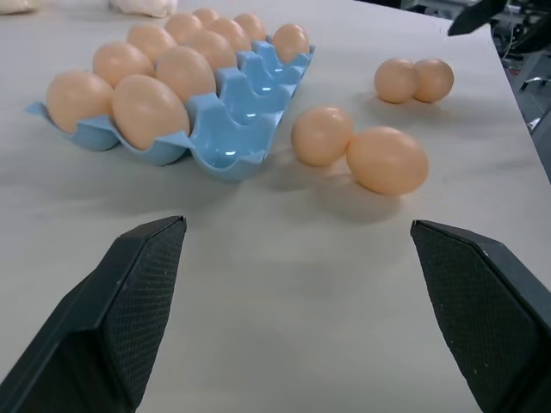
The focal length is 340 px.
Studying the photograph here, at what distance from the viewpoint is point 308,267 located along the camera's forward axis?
0.154 m

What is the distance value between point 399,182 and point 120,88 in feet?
0.543

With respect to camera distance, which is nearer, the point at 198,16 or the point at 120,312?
the point at 120,312

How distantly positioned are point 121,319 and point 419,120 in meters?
0.290

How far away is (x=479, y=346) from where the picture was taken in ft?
0.229

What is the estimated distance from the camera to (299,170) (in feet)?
0.713

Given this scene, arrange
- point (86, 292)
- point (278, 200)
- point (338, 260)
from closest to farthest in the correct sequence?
1. point (86, 292)
2. point (338, 260)
3. point (278, 200)

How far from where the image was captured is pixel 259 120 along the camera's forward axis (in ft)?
0.684

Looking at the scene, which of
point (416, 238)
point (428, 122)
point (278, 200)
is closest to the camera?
point (416, 238)

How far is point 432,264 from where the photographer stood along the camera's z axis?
9.1 centimetres

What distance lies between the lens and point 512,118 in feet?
1.033

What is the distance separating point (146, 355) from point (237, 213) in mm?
111

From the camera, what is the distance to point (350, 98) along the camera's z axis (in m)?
0.311

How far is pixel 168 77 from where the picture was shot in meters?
0.213

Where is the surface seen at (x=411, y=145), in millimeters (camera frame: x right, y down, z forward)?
(78, -35, 194)

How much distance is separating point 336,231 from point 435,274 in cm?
8.7

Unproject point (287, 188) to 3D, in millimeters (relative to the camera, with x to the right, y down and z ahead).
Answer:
(7, -11, 201)

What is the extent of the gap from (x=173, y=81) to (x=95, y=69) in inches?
2.05

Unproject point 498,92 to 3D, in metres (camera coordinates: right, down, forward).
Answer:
(0.245, -0.126, 0.364)

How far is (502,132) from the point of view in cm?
29.0

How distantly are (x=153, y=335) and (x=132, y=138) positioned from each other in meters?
0.138

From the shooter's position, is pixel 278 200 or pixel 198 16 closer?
pixel 278 200

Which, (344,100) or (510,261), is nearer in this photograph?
(510,261)
